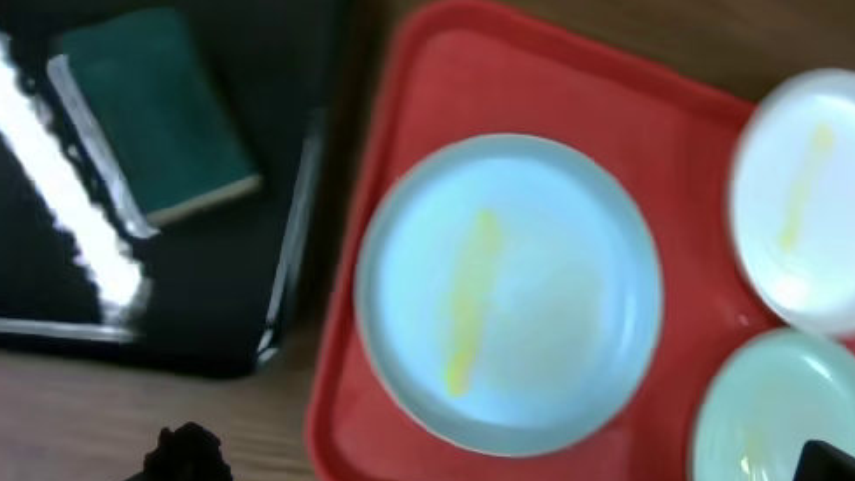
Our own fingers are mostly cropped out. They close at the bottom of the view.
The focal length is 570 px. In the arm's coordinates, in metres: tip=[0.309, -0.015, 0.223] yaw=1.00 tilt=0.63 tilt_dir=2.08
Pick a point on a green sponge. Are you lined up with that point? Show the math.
Green sponge: pixel (145, 114)
Going straight down, the gripper lands at: (377, 369)
Gap right in the picture ≈ -0.111 m
Gap up in the picture ≈ 0.120 m
Picture right, in the arm's axes = (cos(yaw), sin(yaw)) = (cos(1.00), sin(1.00)) = (0.540, 0.841)
Picture up, in the arm's axes = (-sin(yaw), cos(yaw)) = (-0.841, 0.540)
Move = gap right × picture right + gap up × picture up = -0.111 × (0.540, 0.841) + 0.120 × (-0.841, 0.540) = (-0.161, -0.029) m
Goal = tip + move = (0.309, -0.015) + (-0.161, -0.029) = (0.148, -0.044) m
Distance to move = √((-0.161)² + (-0.029)²) = 0.164 m
Lined up (within 0.02 m)? 0.164 ≥ 0.02, so no
